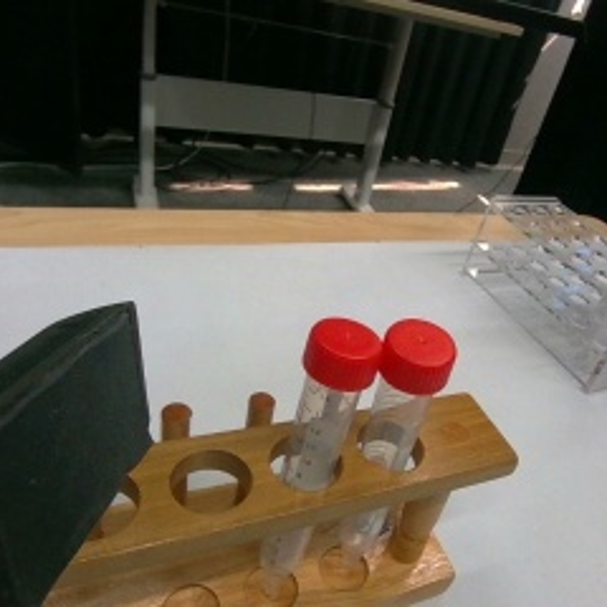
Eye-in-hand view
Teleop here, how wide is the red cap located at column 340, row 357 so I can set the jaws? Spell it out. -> two centimetres
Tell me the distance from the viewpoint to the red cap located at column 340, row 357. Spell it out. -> fourteen centimetres
